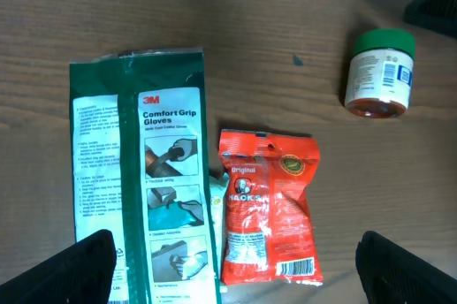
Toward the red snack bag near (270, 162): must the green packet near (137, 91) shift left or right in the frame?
Right.
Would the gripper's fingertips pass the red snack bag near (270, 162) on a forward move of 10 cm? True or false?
False.
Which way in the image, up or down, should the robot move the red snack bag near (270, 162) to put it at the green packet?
Up.
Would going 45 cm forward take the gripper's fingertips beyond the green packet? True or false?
True.
